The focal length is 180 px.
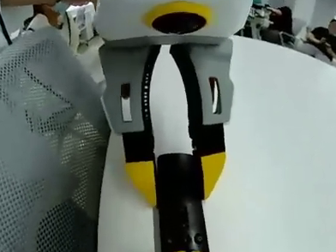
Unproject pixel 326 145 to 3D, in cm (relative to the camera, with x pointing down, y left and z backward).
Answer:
(1.7, -26.2, -21.6)

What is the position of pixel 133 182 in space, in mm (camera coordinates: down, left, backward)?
(47, 30, -149)

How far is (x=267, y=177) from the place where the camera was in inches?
7.05

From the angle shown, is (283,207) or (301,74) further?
(301,74)

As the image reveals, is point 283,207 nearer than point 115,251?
No

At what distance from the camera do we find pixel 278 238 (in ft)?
0.417

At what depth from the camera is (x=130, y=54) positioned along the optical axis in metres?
0.120

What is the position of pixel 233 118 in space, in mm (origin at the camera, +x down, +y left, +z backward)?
(-14, -95, -252)

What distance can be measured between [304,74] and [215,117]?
478 millimetres

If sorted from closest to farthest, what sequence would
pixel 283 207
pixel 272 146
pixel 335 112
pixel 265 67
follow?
pixel 283 207, pixel 272 146, pixel 335 112, pixel 265 67

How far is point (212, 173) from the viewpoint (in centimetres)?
14.9

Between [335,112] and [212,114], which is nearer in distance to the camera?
[212,114]

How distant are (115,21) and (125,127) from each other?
0.080m

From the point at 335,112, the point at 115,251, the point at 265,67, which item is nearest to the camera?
the point at 115,251

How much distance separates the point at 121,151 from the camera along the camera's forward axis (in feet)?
0.691

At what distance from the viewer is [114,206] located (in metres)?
0.162

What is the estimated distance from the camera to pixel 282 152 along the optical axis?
8.08 inches

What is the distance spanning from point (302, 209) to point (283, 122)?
147 mm

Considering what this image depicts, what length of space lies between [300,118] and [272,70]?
0.624ft

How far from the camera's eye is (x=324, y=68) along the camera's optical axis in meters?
0.522

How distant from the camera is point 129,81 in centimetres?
12.7

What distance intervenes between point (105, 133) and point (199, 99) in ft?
0.522

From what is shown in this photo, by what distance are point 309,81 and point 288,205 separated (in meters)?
0.415
